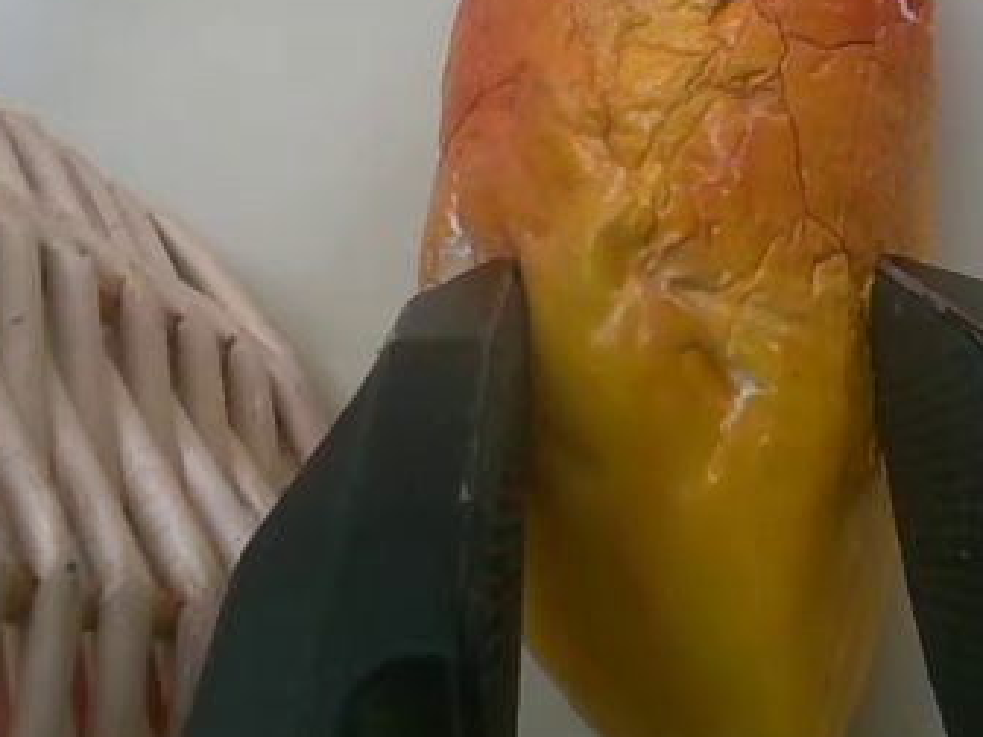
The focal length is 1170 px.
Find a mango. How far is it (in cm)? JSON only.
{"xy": [700, 185], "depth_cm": 9.2}
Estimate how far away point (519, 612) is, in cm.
8.3
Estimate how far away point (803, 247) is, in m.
0.092
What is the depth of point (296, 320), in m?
0.154
